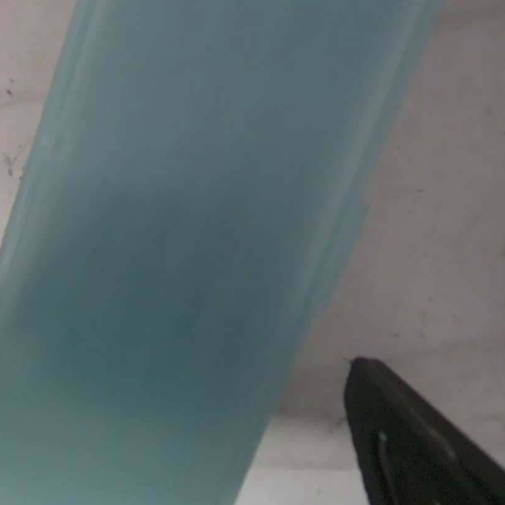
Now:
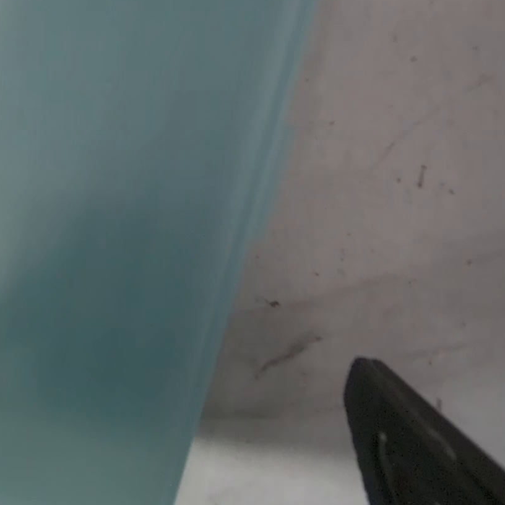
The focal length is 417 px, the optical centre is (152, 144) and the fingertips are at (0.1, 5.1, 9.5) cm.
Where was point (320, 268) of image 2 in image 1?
[400, 329]
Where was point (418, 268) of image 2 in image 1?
[496, 334]
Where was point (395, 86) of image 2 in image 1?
[485, 158]
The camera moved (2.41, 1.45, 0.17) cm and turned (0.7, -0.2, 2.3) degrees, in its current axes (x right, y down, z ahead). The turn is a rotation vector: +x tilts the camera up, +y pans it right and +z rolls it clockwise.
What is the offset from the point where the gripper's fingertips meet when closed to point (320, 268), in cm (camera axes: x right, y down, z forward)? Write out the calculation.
Same point in image 1: (400, 329)
Lens distortion: small
Without the rotation = (400, 329) rotated by (-0.7, 0.2, -2.3) degrees = (411, 325)
Parallax in x = 411 - 320 = 91 px
Pixels from centre = 411 - 152 = 259 px
Depth = (focal length · move right - pixels from centre · move ahead) / parallax = (417 · 2.41 - 259 · 0.17) / 91 = (1004.97 - 44.03) / 91 = 960.94 / 91 = 10.6 cm
Right of the camera ≈ 4.2 cm
Down from the camera ≈ 2.9 cm
From the fingertips = (right, down, depth) - fingertips = (4.2, 2.9, 10.6) - (0.1, 5.1, 9.5) = (4.1, -2.2, 1.1) cm
Between the fingers? no
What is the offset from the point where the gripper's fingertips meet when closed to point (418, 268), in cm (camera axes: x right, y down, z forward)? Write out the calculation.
Same point in image 1: (496, 334)
Lens distortion: small
Without the rotation = (496, 334) rotated by (-0.7, 0.2, -2.3) degrees = (508, 327)
Parallax in x = 508 - 418 = 90 px
Pixels from centre = 508 - 152 = 356 px
Depth = (focal length · move right - pixels from centre · move ahead) / parallax = (417 · 2.41 - 356 · 0.17) / 90 = (1004.97 - 60.52) / 90 = 944.45 / 90 = 10.5 cm
Right of the camera ≈ 6.7 cm
Down from the camera ≈ 2.9 cm
From the fingertips = (right, down, depth) - fingertips = (6.7, 2.9, 10.5) - (0.1, 5.1, 9.5) = (6.6, -2.2, 1.0) cm
Between the fingers? no
